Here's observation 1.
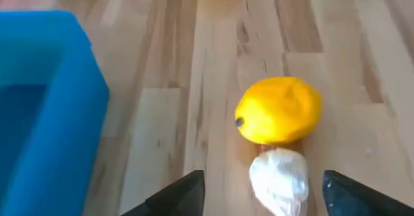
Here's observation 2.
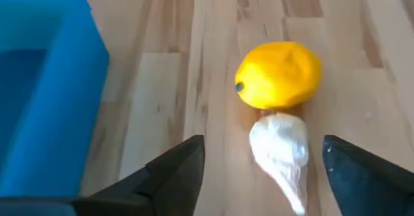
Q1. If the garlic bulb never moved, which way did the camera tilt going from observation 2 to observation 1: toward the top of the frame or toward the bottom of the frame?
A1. Toward the top of the frame.

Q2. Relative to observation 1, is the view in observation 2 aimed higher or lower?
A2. Lower.

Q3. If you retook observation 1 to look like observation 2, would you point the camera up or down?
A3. Down.

